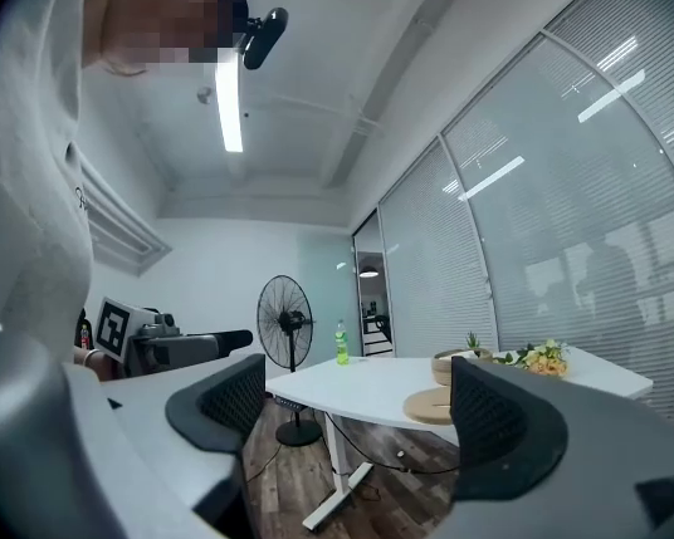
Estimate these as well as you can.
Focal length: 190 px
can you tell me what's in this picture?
it's an office-like room seen past two dark gripper jaws, with a white table holding a bottle, flowers and a round container, a standing fan, glass partitions with blinds, and a person at the left edge.
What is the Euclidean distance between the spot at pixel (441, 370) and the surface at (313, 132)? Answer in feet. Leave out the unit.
10
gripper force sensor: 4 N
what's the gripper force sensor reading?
it's reading 4 N.
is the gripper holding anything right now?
no, its jaws are open and there's nothing gripped between them.
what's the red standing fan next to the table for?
the standing fan is actually black, not red, and it'd be for moving air around the room.
